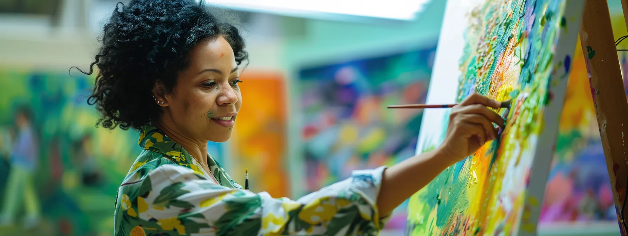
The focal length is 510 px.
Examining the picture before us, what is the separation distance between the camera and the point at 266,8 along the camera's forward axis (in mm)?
2725

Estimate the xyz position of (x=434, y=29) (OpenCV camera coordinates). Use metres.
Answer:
(1.10, -0.81, 4.64)

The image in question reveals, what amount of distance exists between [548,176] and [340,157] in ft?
13.8

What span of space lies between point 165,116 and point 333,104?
3.79 m

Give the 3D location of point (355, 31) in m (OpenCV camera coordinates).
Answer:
(0.42, -0.86, 5.03)

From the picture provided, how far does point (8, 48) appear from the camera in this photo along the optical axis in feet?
14.9

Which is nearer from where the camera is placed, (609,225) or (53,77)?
(609,225)

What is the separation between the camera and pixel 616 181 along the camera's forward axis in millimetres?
1156

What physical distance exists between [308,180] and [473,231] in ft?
14.0

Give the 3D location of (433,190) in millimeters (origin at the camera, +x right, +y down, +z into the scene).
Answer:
(355, 215, 1508)

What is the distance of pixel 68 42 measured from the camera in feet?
15.3

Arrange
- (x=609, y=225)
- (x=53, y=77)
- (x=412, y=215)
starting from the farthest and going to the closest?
(x=53, y=77) → (x=609, y=225) → (x=412, y=215)

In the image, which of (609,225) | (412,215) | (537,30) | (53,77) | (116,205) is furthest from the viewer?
(53,77)

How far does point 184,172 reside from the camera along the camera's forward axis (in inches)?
40.6

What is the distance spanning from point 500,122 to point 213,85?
26.9 inches

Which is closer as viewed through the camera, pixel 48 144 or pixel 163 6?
pixel 163 6

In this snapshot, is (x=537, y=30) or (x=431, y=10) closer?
(x=537, y=30)

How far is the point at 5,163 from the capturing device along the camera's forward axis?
4555 mm

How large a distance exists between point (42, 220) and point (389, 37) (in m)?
3.61

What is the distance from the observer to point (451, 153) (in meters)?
0.98

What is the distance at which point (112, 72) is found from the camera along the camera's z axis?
4.52 feet

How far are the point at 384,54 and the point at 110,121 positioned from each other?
3592 millimetres

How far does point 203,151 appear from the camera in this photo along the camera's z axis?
1427 millimetres
